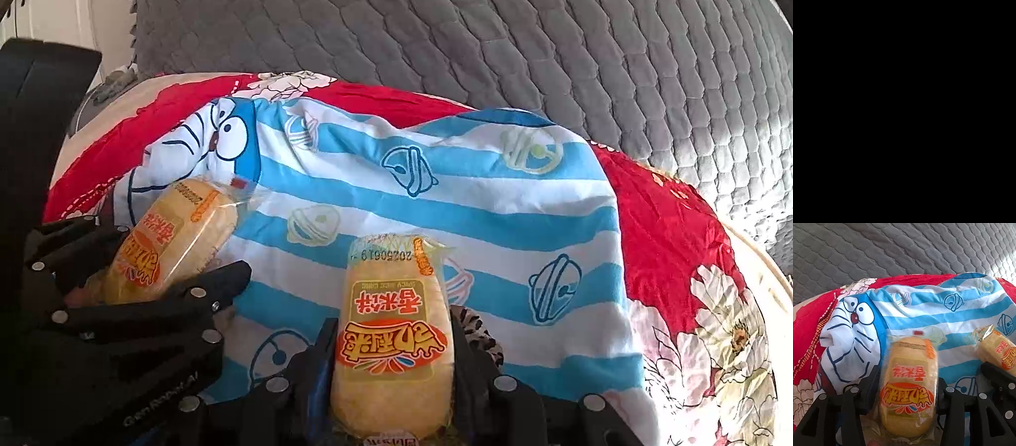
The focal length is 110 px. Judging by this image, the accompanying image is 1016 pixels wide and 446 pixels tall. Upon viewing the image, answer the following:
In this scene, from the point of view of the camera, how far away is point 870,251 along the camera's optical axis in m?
0.282

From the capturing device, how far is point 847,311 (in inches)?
5.91

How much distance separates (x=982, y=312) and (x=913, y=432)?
202 millimetres

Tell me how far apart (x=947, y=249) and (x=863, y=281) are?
315 mm

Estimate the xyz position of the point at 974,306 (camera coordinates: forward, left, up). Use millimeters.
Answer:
(162, -120, 49)

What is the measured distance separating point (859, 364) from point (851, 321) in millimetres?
62

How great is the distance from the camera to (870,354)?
14.5 cm

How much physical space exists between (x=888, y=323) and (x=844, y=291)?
0.177 meters

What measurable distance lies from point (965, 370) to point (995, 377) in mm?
42

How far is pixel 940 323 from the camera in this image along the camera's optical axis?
168mm

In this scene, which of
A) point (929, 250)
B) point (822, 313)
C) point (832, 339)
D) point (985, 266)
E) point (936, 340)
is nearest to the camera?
point (832, 339)

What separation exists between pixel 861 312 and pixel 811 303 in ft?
0.776

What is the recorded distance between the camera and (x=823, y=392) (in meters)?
0.075

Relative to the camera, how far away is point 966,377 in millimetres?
113

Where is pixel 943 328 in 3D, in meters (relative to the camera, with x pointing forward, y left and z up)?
(0.162, -0.058, 0.009)

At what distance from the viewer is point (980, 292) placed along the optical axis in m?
0.153

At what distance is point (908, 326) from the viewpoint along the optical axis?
17.1 centimetres

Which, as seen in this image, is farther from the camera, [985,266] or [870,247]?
[985,266]

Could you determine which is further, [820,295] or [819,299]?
[820,295]

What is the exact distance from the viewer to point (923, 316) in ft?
0.580

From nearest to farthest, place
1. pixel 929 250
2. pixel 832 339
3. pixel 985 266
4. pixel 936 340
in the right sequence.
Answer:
pixel 832 339 < pixel 936 340 < pixel 929 250 < pixel 985 266

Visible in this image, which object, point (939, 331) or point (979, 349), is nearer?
point (979, 349)

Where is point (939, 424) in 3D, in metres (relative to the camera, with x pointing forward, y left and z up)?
(0.083, -0.036, -0.090)
